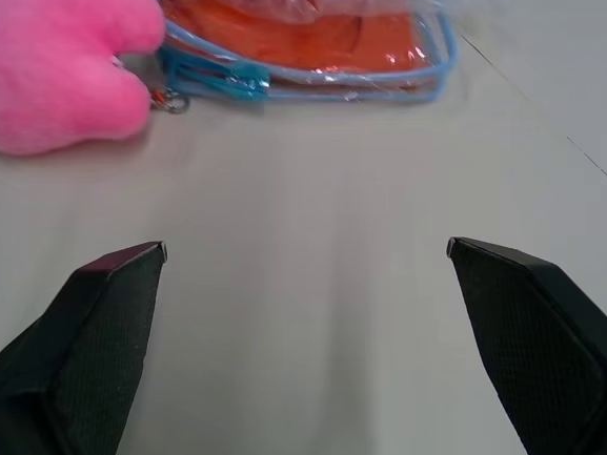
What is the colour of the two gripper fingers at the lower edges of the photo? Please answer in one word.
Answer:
Black
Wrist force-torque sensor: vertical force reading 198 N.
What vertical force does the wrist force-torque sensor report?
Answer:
The wrist force-torque sensor reports a vertical force of 198 N.
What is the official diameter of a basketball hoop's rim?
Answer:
The official diameter of a basketball hoop's rim is 18 inches, or approximately 46 centimetres.
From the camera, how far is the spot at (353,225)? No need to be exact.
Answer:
Approximately 20 cm.
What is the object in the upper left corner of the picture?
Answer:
It is a pink plush item with rounded, soft-looking protrusions.
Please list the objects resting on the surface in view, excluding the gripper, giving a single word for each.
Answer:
Plush, pouch
